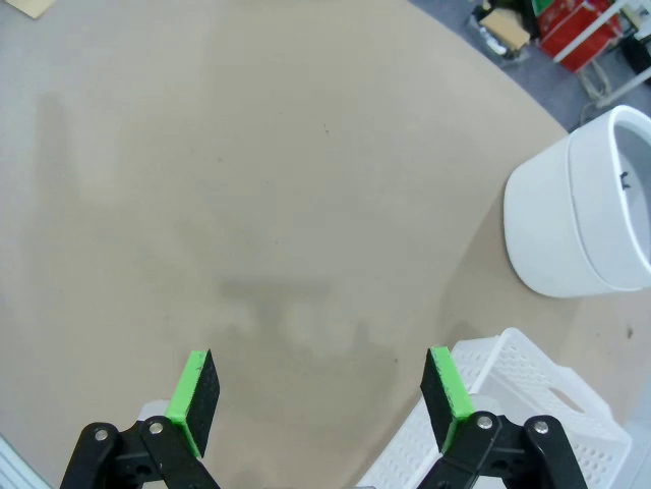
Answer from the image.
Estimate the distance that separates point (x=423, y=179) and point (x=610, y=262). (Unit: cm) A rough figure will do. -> about 16cm
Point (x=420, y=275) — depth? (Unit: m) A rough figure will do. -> about 0.29m
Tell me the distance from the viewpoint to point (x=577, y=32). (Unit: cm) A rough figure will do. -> about 132cm
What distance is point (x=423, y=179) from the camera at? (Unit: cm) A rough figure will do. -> about 30cm
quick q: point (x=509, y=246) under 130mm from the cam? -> no
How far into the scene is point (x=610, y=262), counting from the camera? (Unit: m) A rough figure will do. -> about 0.20m
